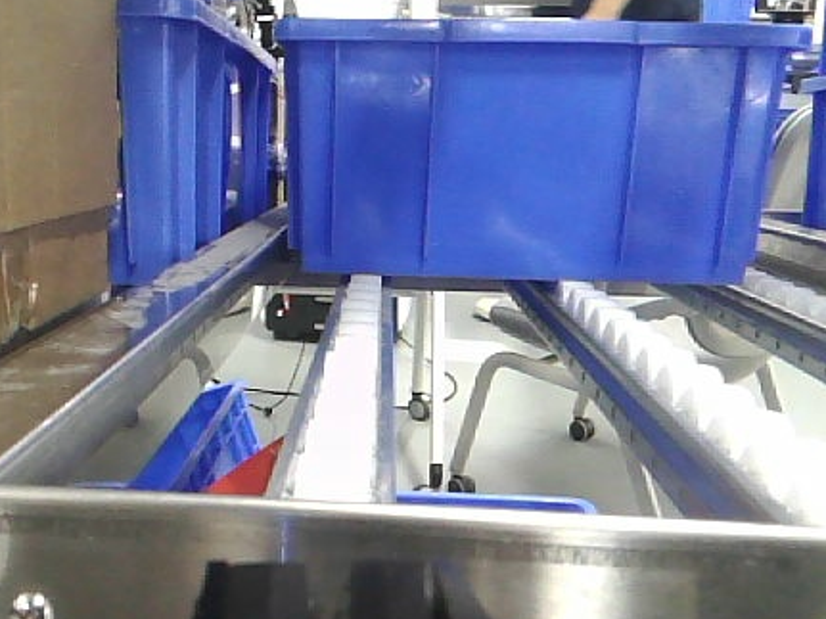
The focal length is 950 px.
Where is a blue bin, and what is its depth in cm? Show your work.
Pixel: (466, 148)
Edge pixels: (290, 146), (768, 152)
Size in pixels = sqrt((768 - 290)**2 + (152 - 146)**2) = 478 px
True size ~ 33.9 cm
Distance from the camera = focal length * true size / size in pixels = 950 * 33.9 / 478 = 67.4 cm
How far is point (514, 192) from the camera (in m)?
0.696
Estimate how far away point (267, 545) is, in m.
0.213
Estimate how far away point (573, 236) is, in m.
0.703
